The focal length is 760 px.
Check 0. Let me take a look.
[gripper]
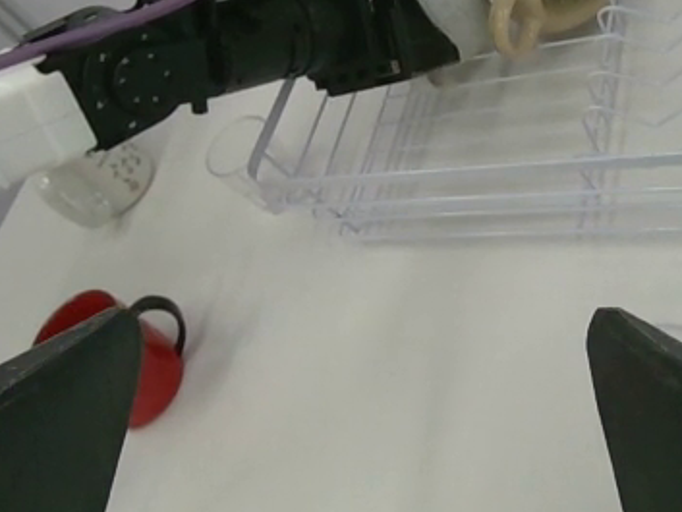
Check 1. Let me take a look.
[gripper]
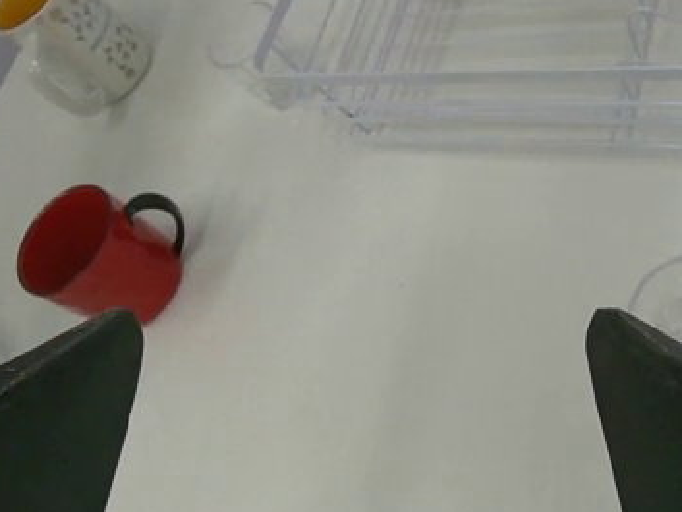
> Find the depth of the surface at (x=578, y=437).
40.1 centimetres
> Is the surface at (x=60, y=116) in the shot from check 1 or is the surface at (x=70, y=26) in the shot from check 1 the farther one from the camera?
the surface at (x=60, y=116) in the shot from check 1
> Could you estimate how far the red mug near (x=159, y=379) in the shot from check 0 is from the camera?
60.6 centimetres
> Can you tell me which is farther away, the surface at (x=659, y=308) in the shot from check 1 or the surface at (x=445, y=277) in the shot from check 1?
the surface at (x=445, y=277) in the shot from check 1
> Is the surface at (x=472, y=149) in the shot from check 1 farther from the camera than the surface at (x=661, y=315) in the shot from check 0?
yep
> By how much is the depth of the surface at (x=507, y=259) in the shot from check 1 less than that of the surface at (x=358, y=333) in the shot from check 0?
9.1 centimetres
